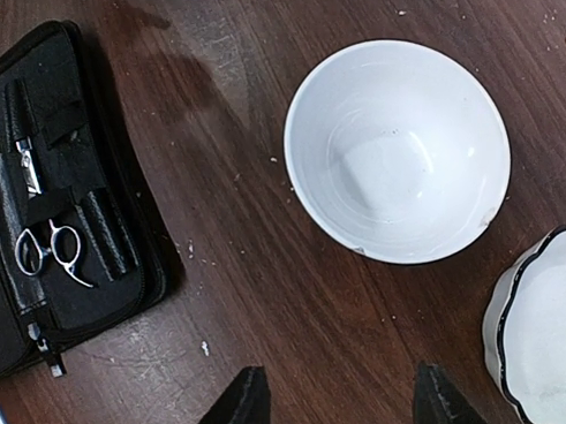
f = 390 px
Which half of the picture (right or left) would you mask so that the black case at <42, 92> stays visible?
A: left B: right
B
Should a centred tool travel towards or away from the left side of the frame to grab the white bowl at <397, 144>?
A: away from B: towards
A
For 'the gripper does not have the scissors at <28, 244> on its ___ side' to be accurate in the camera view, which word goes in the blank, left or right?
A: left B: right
B
